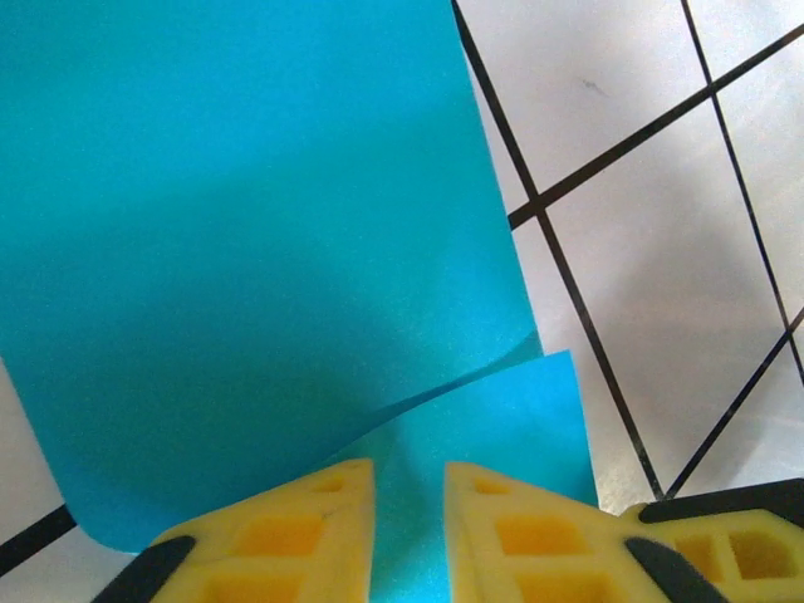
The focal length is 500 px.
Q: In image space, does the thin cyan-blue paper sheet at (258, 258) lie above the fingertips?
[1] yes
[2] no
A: [1]
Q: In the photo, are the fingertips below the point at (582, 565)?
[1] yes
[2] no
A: [2]
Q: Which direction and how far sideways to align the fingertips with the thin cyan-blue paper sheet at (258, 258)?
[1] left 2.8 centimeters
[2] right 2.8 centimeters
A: [1]
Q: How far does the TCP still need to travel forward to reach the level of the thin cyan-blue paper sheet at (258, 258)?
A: 1.7 centimeters
